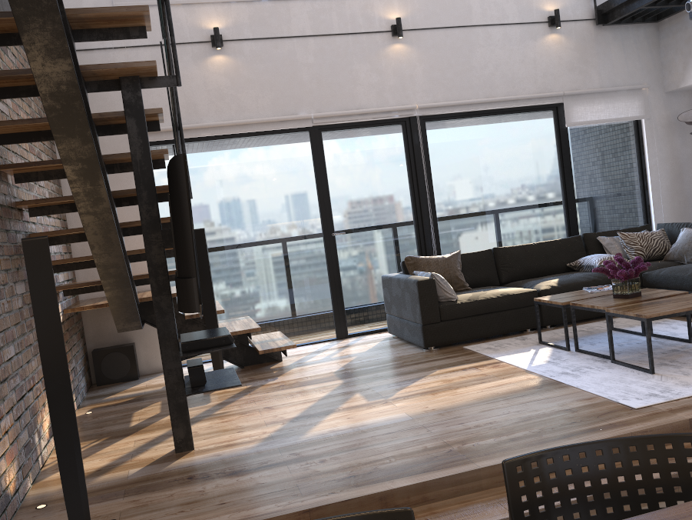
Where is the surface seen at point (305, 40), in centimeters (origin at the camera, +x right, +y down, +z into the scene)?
(-38, -204, 637)

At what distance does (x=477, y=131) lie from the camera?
22.6ft

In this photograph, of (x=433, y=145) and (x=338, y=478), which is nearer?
(x=338, y=478)

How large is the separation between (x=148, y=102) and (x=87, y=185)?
8.31 ft

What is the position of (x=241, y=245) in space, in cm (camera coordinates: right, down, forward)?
(-97, -13, 633)

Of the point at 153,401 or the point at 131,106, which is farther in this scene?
the point at 153,401

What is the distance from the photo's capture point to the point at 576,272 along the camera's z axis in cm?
625

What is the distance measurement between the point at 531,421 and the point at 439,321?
82.8 inches

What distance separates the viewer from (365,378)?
4801 mm

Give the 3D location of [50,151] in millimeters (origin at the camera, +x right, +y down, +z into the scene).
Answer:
(-2397, -875, 5564)

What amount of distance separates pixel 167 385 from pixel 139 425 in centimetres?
90

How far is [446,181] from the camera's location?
269 inches

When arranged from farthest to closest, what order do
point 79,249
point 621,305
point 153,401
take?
point 79,249 → point 153,401 → point 621,305

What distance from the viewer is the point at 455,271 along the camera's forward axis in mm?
6051

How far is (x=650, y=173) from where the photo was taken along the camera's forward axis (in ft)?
24.0

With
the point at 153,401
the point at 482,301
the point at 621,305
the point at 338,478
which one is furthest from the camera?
the point at 482,301

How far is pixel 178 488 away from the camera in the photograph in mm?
3128

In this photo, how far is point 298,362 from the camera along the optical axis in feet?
18.7

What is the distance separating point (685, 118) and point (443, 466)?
228 inches

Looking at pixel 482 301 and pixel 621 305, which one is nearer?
pixel 621 305

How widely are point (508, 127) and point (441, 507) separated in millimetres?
4988

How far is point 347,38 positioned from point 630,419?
4517 millimetres

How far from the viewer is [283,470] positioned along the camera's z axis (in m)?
3.18
